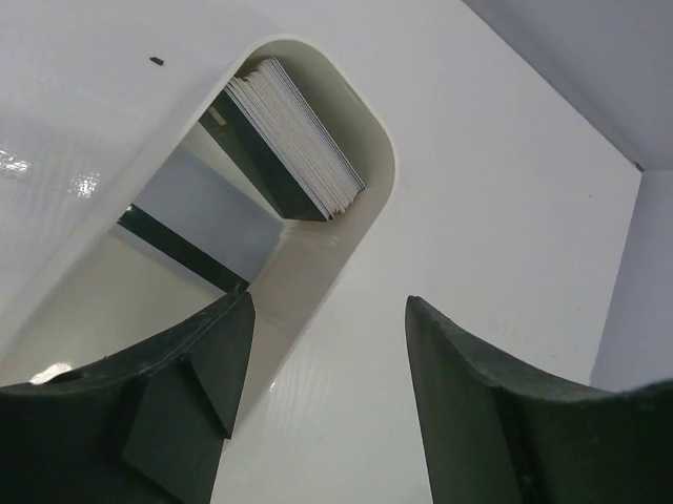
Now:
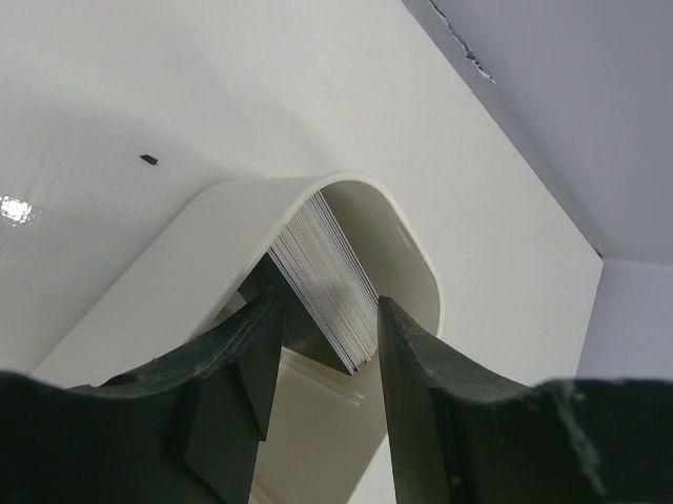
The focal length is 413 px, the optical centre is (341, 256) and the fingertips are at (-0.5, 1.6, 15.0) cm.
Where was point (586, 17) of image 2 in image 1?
out of view
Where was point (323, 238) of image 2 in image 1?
[284, 98]
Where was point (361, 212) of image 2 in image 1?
[313, 76]
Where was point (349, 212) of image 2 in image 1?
[307, 80]
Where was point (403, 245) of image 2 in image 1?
[352, 101]
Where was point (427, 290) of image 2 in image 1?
[382, 148]
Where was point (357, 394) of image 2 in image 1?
[334, 236]
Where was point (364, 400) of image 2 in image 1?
[339, 240]
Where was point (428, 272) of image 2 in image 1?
[380, 128]
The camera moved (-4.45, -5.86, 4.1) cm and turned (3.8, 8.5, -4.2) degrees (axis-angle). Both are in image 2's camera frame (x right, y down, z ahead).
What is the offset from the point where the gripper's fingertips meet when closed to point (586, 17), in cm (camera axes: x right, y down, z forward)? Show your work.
Same point in image 1: out of view, so can't triangulate
Depth ≈ 24.9 cm
Right of the camera ≈ 15.0 cm
Down from the camera ≈ -14.6 cm
From the fingertips = (right, down, depth) − fingertips = (15.0, -14.6, 24.9) − (-0.5, 1.6, 15.0) = (15.5, -16.2, 9.9) cm
Is that point where the fingertips would close? no
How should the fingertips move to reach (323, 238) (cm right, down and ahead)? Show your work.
Same point in image 1: (284, 98)
Lens distortion: small
Corrected for the turn = (284, 98) rotated by (-3.8, -8.5, 4.2) degrees = (233, 119)
Shift in y = 119 − 238 = -119 px
Pixels from centre = 119 − 256 = -137 px
Depth = (focal length × move down − pixels from centre × move ahead) / shift = (413 × (-5.86) − (-137) × 4.1) / (-119) = (-2420.18 − (-561.7)) / (-119) = -1858.48 / (-119) = 15.6 cm
Right of the camera = (x − centre x) × depth / focal length = (323 − 341) × 15.6 / 413 = -0.7 cm
Down from the camera = (y − centre y) × depth / focal length = (238 − 256) × 15.6 / 413 = -0.7 cm
From the fingertips = (right, down, depth) − fingertips = (-0.7, -0.7, 15.6) − (-0.5, 1.6, 15.0) = (-0.2, -2.3, 0.6) cm
Is that point where the fingertips would close? no
